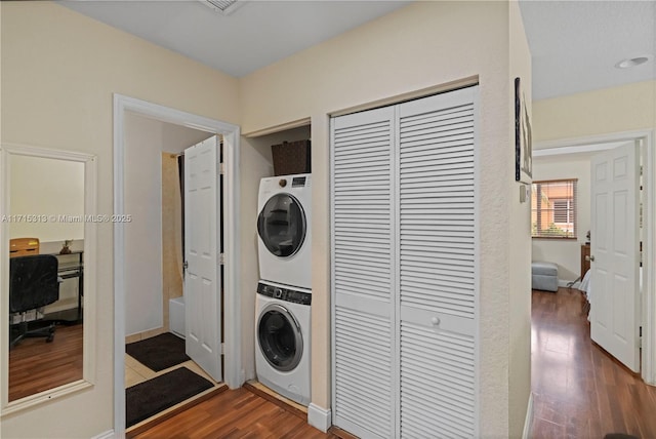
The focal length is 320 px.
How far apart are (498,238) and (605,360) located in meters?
2.84

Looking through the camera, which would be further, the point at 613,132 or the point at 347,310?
the point at 613,132

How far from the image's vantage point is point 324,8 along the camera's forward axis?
1783 millimetres

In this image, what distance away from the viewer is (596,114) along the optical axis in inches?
116

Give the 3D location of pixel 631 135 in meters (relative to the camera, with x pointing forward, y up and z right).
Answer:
(2.77, 0.73, 2.65)

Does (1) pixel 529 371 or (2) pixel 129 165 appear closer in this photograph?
(1) pixel 529 371

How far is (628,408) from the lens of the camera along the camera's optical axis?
7.75 ft

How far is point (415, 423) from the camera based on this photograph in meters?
1.79

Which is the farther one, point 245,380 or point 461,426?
point 245,380

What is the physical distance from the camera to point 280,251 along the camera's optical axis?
2.48 meters

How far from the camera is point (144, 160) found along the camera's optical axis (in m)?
3.58

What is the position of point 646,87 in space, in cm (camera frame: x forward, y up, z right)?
(274, 113, 274)

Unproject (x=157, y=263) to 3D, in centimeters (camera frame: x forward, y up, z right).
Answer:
(373, -51, -201)

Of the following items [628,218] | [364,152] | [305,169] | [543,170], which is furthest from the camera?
[543,170]

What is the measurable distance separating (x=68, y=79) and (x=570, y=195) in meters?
7.77

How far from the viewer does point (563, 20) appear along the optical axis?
189cm

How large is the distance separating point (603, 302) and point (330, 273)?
10.5ft

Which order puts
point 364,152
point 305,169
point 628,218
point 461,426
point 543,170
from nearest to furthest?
point 461,426
point 364,152
point 305,169
point 628,218
point 543,170

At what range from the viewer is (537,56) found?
7.70 feet

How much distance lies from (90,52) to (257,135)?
1181 millimetres

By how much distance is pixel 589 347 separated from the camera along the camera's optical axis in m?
3.44

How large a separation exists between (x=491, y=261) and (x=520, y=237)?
40 centimetres

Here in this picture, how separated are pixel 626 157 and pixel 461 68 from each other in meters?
2.55
